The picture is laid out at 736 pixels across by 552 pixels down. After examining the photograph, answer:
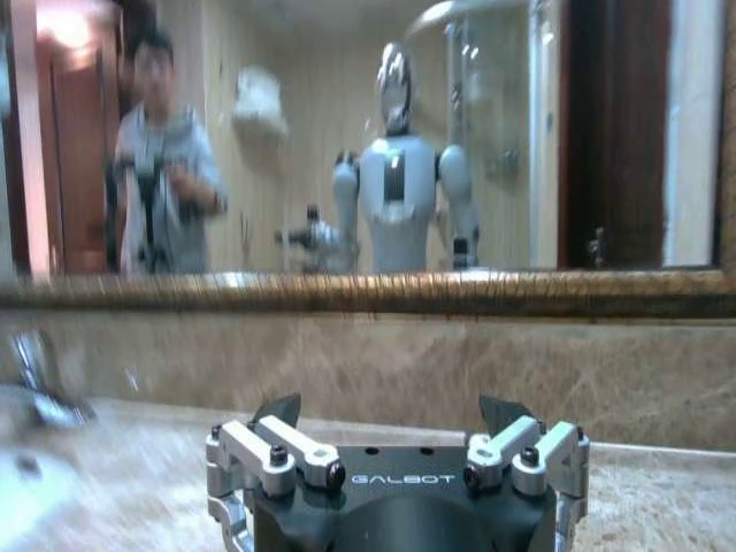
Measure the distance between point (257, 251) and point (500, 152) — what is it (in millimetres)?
1095

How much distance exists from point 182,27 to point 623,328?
1.581 m

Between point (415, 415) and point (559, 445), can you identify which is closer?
point (559, 445)

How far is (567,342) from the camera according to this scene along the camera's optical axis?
344 mm

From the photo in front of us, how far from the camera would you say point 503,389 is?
35.9 cm

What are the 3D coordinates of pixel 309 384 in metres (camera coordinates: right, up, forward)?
(-0.071, -0.084, 0.426)

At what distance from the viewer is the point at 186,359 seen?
0.472 meters

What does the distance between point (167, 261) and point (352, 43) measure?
3.740 feet

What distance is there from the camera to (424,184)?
36.99 inches

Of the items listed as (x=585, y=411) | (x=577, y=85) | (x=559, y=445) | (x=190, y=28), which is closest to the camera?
(x=559, y=445)

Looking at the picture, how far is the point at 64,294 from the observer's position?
1.766 ft

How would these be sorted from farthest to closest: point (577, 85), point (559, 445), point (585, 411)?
point (577, 85), point (585, 411), point (559, 445)

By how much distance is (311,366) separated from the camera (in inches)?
16.71

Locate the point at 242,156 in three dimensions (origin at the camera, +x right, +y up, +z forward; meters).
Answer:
(-0.544, 0.404, 1.555)

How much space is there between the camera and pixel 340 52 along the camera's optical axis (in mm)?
1753

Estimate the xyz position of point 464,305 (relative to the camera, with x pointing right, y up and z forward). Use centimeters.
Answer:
(9.1, -1.4, 37.3)

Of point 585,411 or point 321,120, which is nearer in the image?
point 585,411

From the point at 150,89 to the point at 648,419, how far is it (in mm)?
1311

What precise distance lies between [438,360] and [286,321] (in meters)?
0.178

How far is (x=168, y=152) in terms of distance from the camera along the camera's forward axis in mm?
1145

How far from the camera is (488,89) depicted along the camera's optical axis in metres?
1.581

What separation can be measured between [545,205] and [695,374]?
91.9cm
